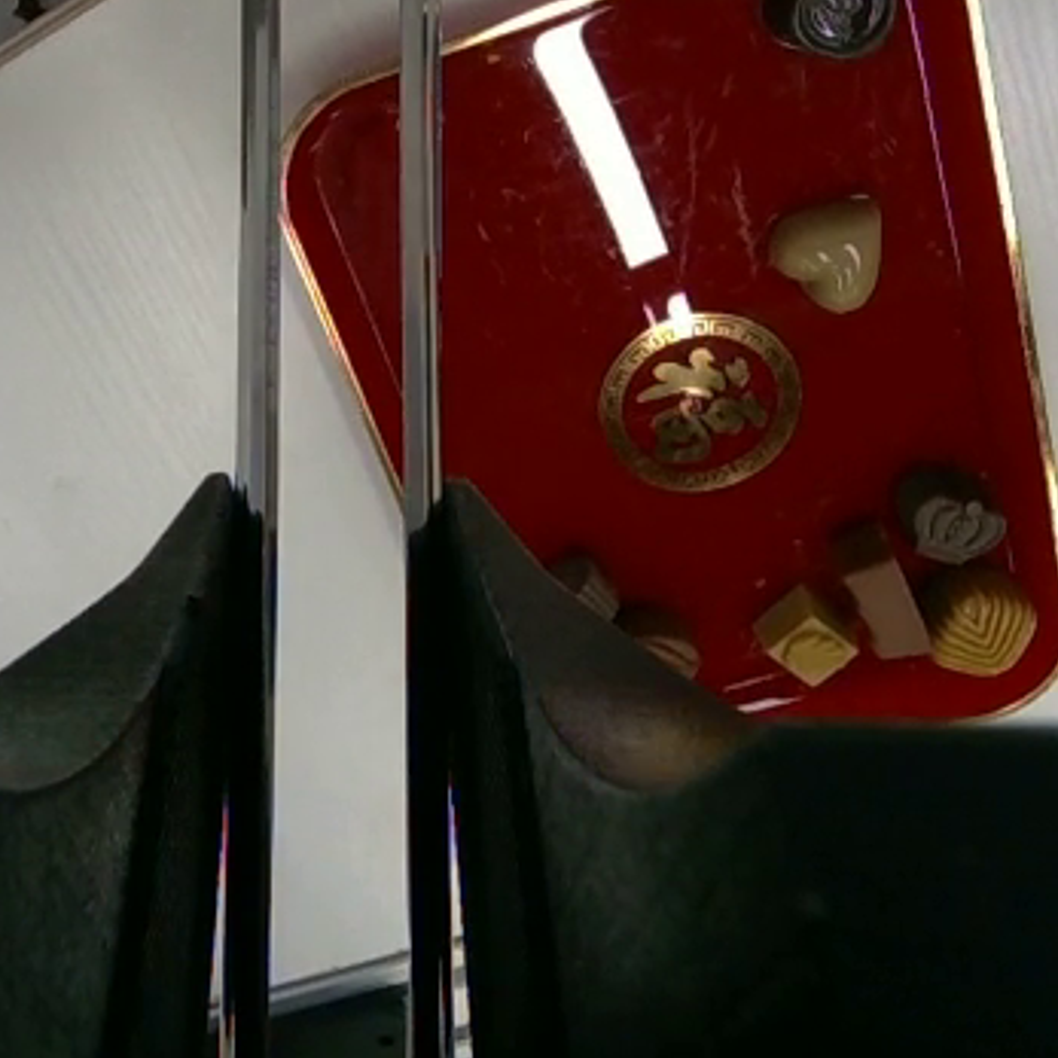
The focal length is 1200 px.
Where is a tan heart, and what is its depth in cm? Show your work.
Position in the image: (827, 245)
Edge pixels: (769, 254), (879, 254)
Size in the image = 879 - 769 = 110 px
Actual size ≈ 2.7 cm
Depth = focal length × actual size / size in the image = 1200 × 2.7 / 110 = 29.5 cm
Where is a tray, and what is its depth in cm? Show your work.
Position in the image: (638, 129)
Edge pixels: (442, 385), (1023, 292)
Size in the image = √((1023 - 442)² + (385 - 292)²) = 588 px
Actual size ≈ 14.8 cm
Depth = focal length × actual size / size in the image = 1200 × 14.8 / 588 = 30.2 cm
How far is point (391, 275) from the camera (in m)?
0.32
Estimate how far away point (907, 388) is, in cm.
32.4
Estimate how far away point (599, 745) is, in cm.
6.9
